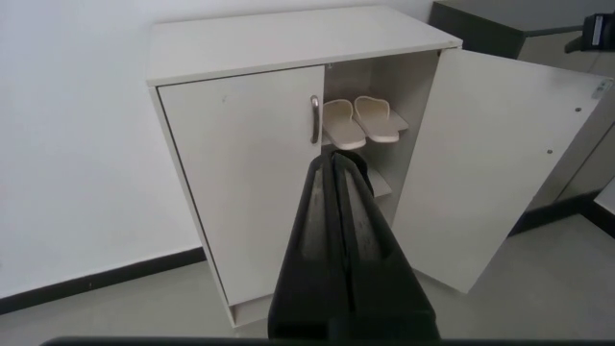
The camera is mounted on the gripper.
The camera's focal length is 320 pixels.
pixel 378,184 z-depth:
0.861 metres.
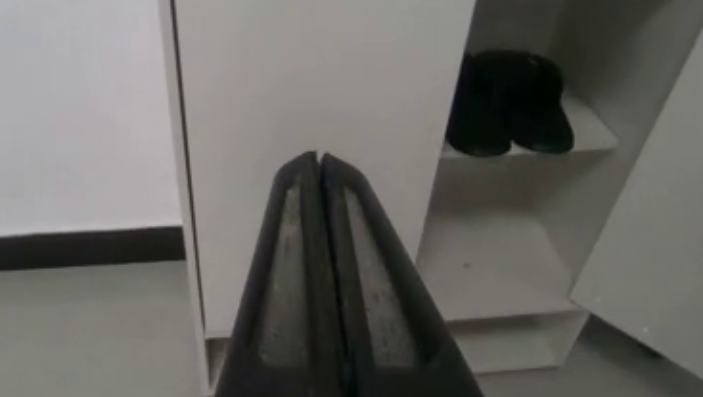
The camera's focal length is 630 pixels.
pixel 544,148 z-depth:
0.724 metres.
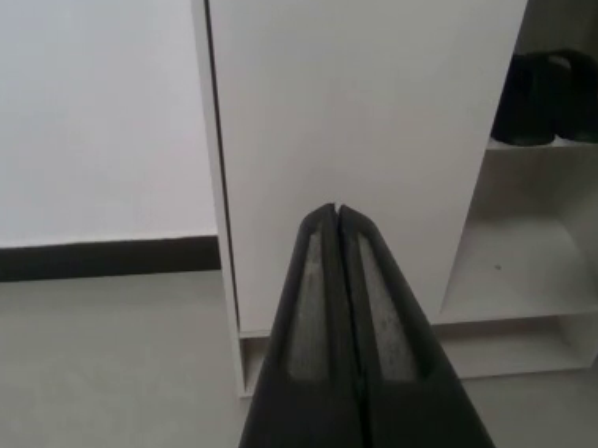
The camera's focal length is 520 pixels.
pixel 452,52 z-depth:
0.414 metres.
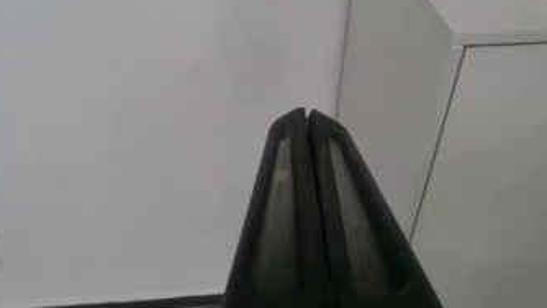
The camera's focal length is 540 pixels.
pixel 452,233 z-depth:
0.482 metres.
